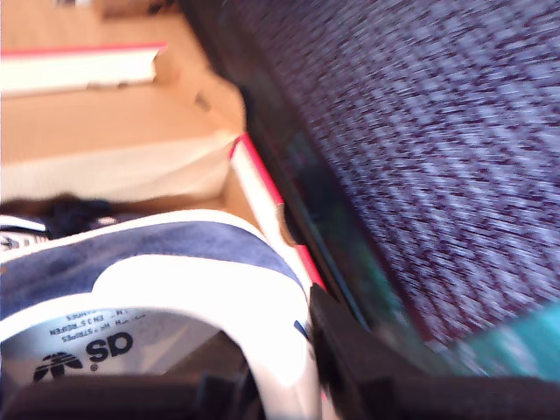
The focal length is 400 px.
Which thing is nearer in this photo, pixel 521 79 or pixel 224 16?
pixel 521 79

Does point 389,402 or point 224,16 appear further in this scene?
point 224,16

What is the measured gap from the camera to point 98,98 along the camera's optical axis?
1.453ft

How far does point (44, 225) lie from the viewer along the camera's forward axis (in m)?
0.308

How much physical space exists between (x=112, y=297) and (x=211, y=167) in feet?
1.036

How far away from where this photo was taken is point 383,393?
2.43 inches

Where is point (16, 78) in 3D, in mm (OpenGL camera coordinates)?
(-287, 141, -425)

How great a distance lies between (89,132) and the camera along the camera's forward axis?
0.353m

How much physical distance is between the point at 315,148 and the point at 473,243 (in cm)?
14.2

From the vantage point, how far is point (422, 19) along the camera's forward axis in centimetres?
22.7

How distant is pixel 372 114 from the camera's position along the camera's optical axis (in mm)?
267

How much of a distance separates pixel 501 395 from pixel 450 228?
195 mm

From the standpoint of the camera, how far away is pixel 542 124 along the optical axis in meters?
0.190

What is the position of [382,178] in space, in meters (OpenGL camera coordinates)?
(0.066, 0.022, -0.269)

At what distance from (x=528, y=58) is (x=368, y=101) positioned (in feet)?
0.321

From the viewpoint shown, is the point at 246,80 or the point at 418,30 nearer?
the point at 418,30

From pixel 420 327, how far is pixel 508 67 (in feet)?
0.543

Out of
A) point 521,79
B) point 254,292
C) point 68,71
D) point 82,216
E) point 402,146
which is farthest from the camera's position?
point 68,71

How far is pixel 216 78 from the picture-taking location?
0.416 meters

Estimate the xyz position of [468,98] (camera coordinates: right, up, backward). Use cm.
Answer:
(9.8, 6.0, -21.4)

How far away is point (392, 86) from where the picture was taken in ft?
0.821

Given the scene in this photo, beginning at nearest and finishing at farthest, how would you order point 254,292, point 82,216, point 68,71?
1. point 254,292
2. point 82,216
3. point 68,71

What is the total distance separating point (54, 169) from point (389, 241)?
0.858ft
